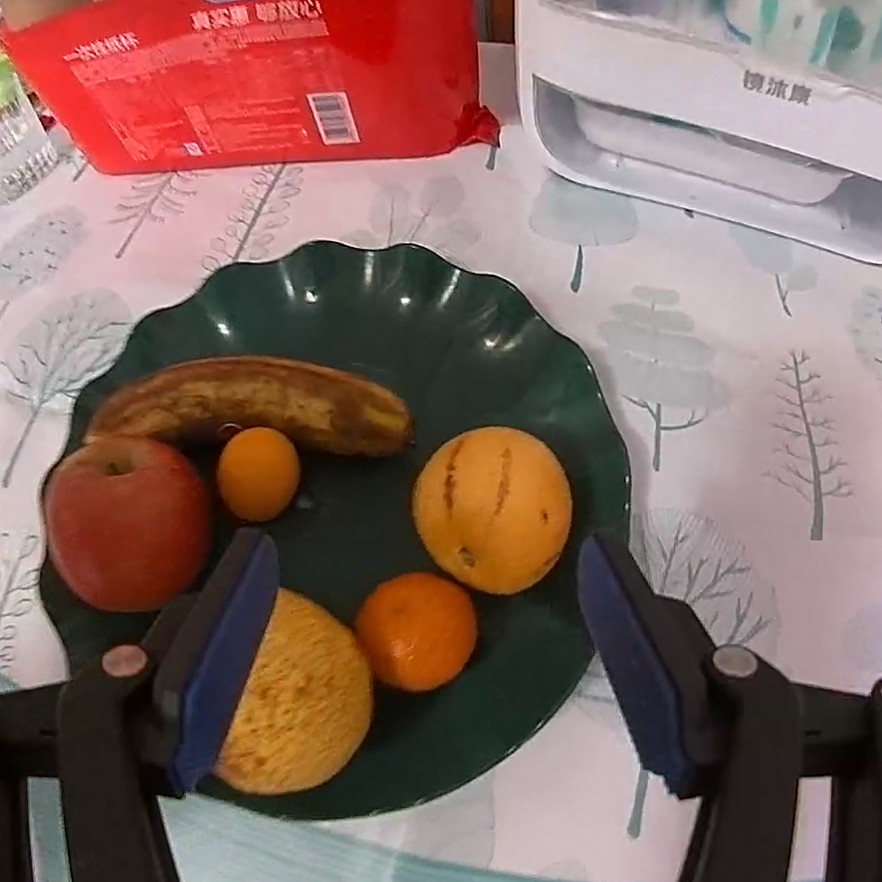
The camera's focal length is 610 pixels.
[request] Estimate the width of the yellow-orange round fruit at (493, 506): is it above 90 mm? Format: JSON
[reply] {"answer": false}
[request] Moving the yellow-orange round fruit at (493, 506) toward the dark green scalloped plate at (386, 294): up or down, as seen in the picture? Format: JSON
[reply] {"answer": "up"}
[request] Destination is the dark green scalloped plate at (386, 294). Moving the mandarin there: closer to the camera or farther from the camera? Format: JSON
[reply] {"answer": "farther"}
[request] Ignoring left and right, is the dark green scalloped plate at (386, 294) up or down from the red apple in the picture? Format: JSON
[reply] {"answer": "up"}
